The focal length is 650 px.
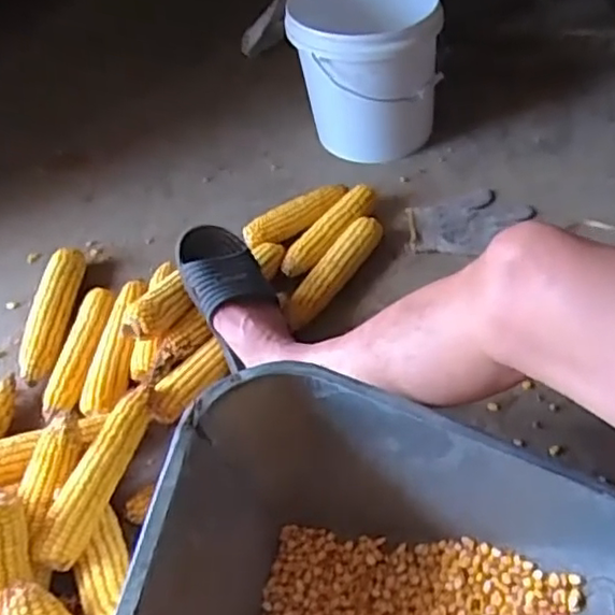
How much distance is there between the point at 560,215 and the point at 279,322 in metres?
0.517

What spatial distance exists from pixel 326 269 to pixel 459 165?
1.233 ft

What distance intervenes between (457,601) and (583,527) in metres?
0.143

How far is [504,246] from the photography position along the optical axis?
505 mm

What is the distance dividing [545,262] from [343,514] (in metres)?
0.401

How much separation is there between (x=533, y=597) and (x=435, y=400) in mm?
209

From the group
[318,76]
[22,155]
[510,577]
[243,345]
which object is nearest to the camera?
[510,577]

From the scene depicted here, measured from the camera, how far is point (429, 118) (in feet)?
3.851

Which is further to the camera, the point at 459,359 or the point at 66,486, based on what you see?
the point at 66,486

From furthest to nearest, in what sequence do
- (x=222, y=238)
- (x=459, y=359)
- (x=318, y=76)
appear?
(x=318, y=76)
(x=222, y=238)
(x=459, y=359)

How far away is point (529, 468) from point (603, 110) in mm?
904

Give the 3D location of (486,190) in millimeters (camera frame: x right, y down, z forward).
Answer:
(327, -213, 1128)

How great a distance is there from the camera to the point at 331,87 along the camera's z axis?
43.75 inches

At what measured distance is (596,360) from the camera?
1.521 feet

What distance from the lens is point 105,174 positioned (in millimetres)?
1356

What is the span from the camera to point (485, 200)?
1111mm

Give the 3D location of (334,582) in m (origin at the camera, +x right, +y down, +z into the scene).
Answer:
(0.036, 0.287, 0.737)

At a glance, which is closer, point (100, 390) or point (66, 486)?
point (66, 486)

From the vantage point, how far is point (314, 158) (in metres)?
1.268

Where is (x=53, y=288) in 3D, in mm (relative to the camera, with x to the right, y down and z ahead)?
(-387, -38, 1088)

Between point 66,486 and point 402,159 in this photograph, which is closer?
point 66,486

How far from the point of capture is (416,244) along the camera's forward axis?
105.5 centimetres

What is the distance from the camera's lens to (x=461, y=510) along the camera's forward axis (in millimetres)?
675
